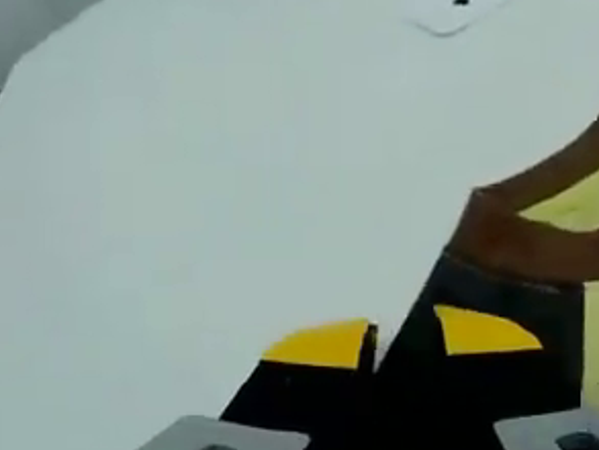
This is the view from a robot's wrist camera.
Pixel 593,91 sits 5.8 inches from the camera.
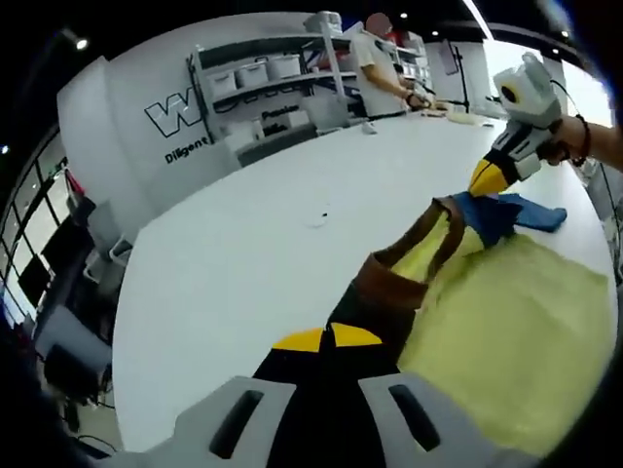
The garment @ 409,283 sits 4.5 inches from the camera.
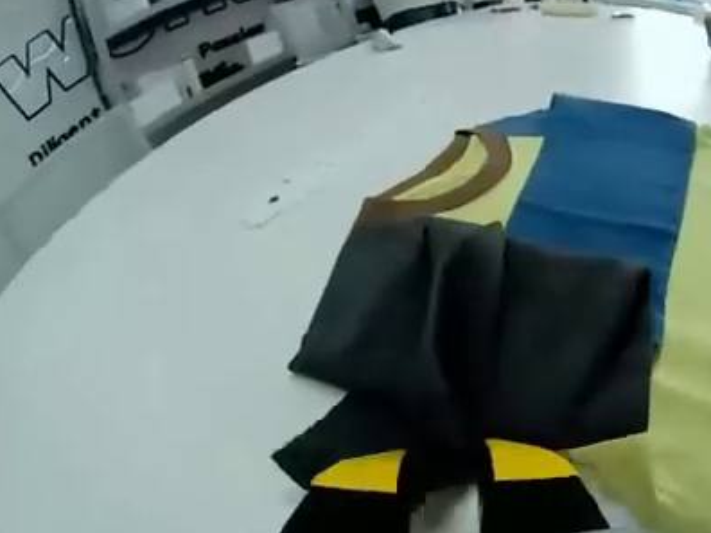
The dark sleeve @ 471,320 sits 5.2 inches from the camera.
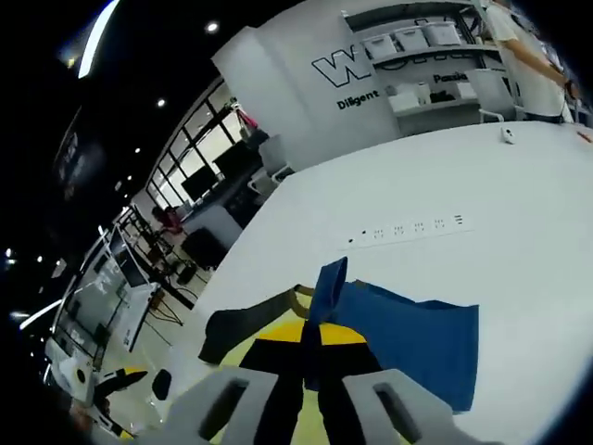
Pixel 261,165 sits 96.0 inches from the camera.
